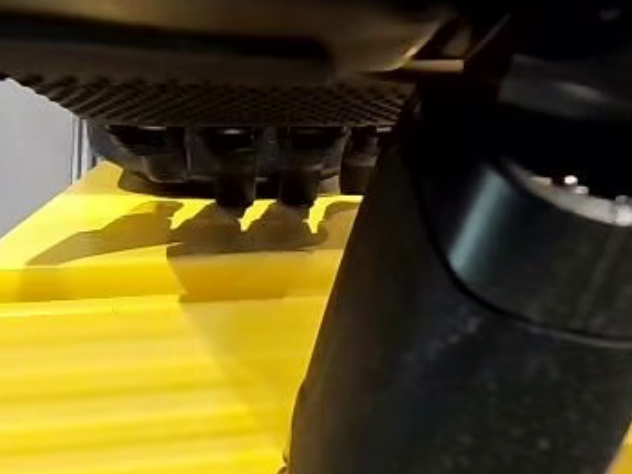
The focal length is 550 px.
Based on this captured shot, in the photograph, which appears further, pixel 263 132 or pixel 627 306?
pixel 263 132

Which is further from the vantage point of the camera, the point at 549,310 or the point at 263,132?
the point at 263,132

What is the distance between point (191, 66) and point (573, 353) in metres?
0.052

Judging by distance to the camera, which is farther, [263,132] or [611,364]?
[263,132]

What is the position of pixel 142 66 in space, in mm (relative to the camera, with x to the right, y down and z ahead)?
(-20, -19, 61)

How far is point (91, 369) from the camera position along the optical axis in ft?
0.415

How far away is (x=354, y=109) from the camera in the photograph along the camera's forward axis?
79 mm

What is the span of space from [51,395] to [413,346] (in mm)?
99

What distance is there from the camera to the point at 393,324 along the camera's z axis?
0.225 ft

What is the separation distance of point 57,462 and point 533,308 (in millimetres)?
123

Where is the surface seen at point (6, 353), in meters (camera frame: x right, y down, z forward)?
(-0.071, 0.027, 0.123)

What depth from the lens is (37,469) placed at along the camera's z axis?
0.433ft

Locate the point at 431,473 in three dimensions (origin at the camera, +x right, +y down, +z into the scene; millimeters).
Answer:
(14, 29, 69)

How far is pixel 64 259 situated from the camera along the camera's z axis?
0.457 ft

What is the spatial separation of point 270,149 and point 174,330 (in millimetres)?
53

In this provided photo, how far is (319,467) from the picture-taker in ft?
0.263

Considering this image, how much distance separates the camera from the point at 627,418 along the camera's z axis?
6.6 cm

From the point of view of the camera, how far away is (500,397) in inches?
2.50

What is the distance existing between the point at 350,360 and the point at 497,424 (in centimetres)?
2.0

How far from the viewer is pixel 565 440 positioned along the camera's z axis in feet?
0.212
